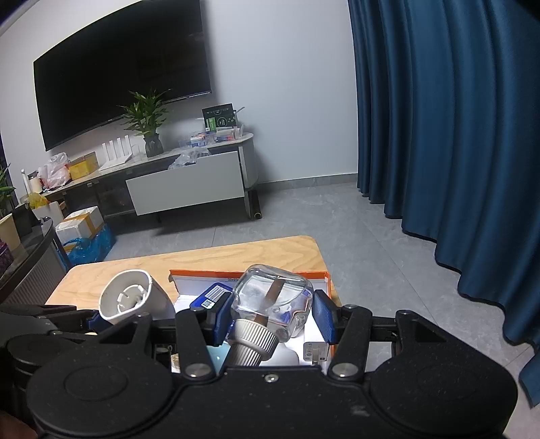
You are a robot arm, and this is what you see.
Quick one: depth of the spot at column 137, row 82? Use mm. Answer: roughly 1096 millimeters
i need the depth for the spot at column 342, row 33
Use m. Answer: roughly 1.093 meters
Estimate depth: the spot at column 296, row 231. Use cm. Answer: roughly 118.5 centimeters
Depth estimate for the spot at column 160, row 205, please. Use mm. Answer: roughly 1128 millimeters
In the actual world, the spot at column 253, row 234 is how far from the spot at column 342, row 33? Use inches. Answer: roughly 51.5 inches
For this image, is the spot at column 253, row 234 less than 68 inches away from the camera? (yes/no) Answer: yes
